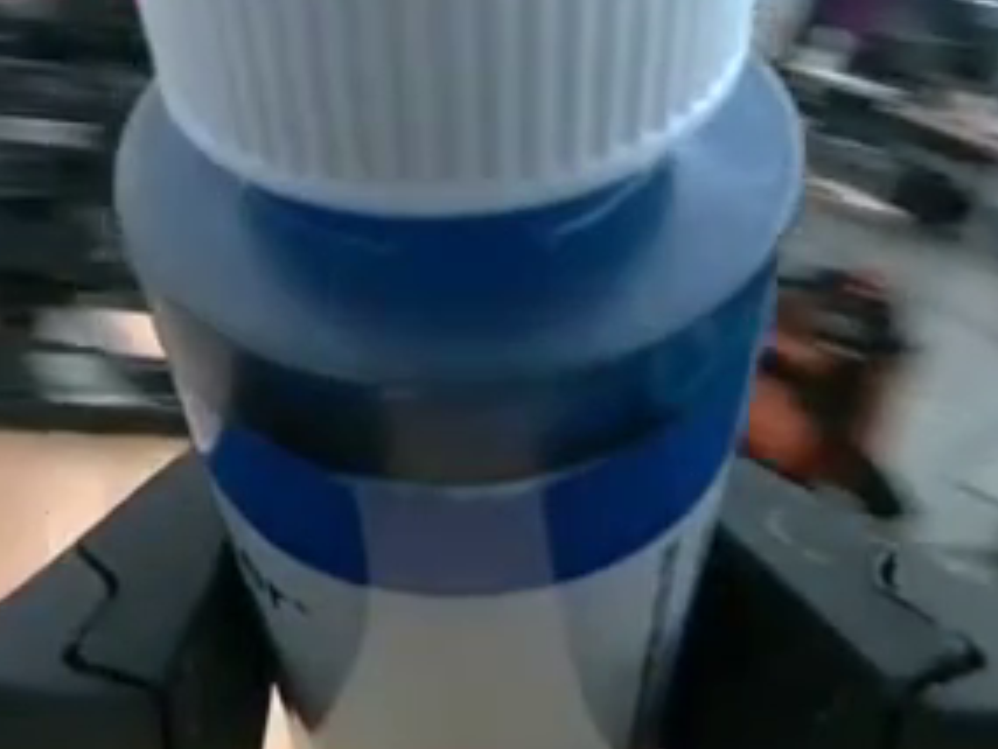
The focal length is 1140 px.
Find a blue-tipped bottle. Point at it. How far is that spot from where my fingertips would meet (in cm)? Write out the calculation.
Where the fingertips would meet: at (445, 447), depth ≈ 10.9 cm
Blue-tipped bottle: at (463, 159), depth ≈ 4.8 cm
Ahead = object depth - fingertip depth = 4.8 - 10.9 = -6.1 cm
Right of the fingertips ≈ -0.5 cm
Down from the fingertips ≈ -2.2 cm
Straight-line distance = √(ahead² + right² + down²) = √((-6.1)² + (-0.5)² + (-2.2)²) = 6.5 cm
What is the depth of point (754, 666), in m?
0.07
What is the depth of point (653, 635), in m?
0.07
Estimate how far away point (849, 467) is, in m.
2.90
